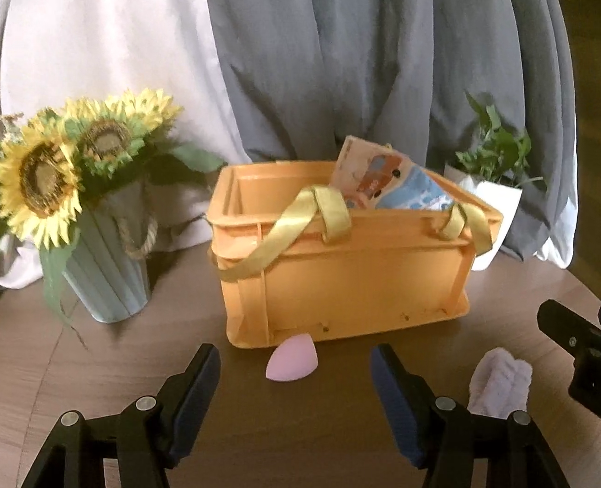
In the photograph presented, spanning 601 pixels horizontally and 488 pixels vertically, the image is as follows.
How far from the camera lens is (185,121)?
34.5 centimetres

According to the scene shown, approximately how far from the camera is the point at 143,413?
62mm

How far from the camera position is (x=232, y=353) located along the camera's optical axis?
26.2 centimetres

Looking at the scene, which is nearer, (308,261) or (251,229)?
(251,229)

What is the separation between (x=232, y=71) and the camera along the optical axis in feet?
1.266

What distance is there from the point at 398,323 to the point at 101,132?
0.339 meters

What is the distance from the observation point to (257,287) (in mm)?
230

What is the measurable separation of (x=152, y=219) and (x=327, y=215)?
214mm

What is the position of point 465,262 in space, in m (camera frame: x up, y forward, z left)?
(-0.015, 0.262, -0.174)

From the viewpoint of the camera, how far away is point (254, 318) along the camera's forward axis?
0.251m

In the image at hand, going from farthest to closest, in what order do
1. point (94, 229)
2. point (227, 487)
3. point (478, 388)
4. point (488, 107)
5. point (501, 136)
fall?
point (488, 107), point (501, 136), point (94, 229), point (478, 388), point (227, 487)

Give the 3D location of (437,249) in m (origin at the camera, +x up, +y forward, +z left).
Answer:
(-0.002, 0.247, -0.130)

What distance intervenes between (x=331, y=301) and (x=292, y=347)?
5.8 centimetres

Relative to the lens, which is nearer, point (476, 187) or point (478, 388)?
point (478, 388)

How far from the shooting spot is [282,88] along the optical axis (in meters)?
0.359

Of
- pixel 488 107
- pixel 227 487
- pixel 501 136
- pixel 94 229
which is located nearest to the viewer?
pixel 227 487

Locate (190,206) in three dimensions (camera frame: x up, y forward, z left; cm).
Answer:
(6.2, 42.6, 17.4)

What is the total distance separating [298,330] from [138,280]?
0.656ft

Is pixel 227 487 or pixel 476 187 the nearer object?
pixel 227 487

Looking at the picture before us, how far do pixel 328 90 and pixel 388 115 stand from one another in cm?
9.6

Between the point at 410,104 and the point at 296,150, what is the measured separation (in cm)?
19.4

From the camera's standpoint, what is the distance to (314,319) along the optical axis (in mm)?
270

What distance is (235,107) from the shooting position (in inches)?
16.58
